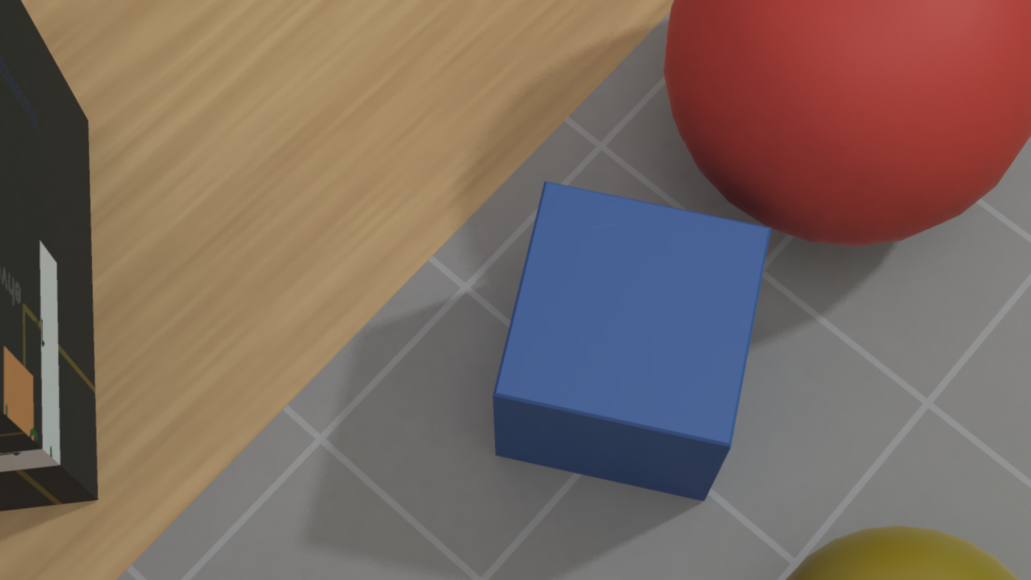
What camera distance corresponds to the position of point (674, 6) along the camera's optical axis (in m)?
0.335

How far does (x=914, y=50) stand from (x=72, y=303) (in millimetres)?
182

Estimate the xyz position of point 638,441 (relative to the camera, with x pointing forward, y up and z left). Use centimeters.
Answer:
(31.0, -3.0, -2.4)

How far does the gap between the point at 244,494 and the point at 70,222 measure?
0.070 metres

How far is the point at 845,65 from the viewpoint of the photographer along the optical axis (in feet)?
0.990

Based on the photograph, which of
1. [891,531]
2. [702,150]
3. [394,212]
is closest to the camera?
[891,531]

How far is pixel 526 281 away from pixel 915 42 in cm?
8.7

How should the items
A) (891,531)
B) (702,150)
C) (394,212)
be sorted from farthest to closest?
(394,212) > (702,150) > (891,531)

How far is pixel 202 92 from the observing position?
37.9cm

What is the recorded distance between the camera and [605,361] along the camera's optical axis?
1.001 feet

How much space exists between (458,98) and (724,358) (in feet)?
0.354

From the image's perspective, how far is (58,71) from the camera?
35.0 centimetres

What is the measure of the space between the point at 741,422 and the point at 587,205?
0.218ft

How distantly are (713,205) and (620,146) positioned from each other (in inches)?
1.03

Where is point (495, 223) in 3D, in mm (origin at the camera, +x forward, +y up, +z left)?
(366, 15, 5)

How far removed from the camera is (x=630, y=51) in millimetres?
382

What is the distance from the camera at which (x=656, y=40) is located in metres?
0.382

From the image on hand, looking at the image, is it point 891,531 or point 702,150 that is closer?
point 891,531

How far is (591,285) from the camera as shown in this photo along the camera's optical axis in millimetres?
311

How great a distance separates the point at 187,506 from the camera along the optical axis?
1.126 feet

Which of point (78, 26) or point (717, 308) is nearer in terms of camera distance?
point (717, 308)

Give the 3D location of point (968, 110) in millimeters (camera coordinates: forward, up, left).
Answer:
(305, 35, -87)
